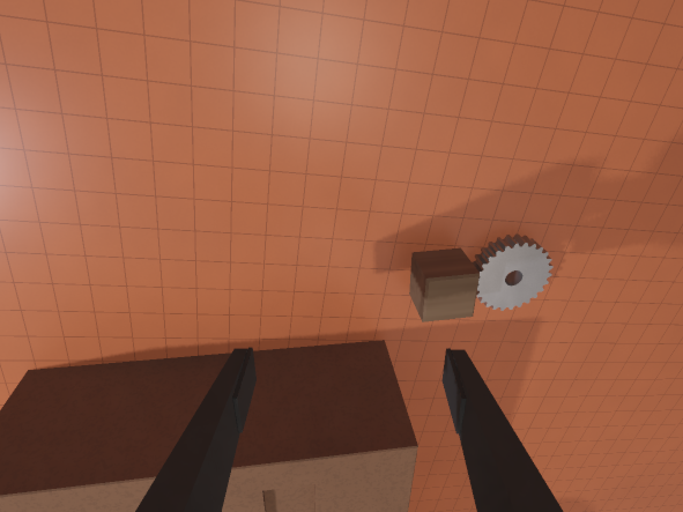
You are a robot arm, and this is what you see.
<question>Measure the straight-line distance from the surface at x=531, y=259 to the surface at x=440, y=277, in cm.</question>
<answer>about 4.8 cm</answer>
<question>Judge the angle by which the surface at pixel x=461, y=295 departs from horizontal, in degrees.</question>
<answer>about 0°</answer>
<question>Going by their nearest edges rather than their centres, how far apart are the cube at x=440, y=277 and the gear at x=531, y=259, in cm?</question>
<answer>about 0.5 cm</answer>
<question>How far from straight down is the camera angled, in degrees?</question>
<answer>about 32°</answer>
